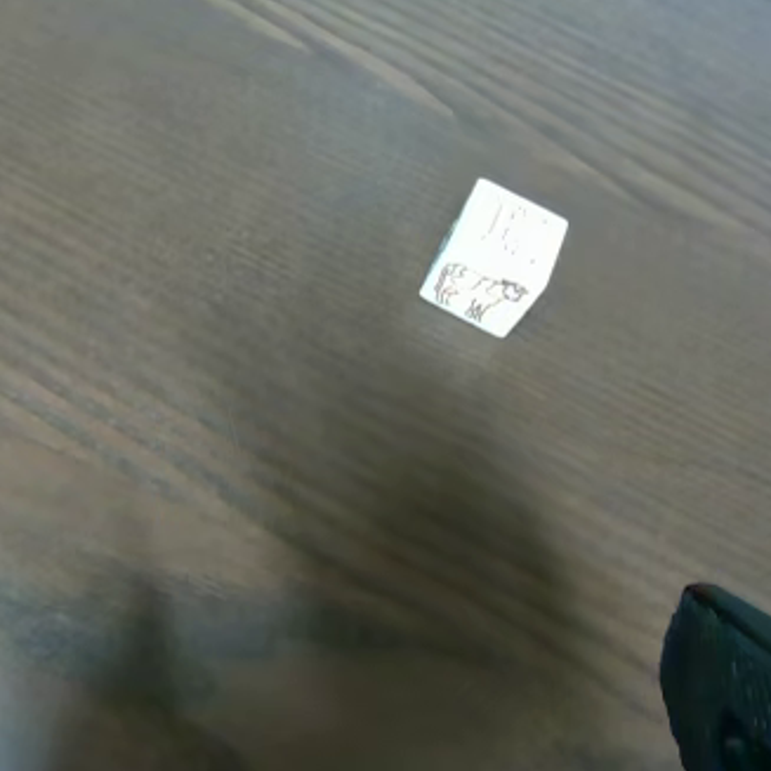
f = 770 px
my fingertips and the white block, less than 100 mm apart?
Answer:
no
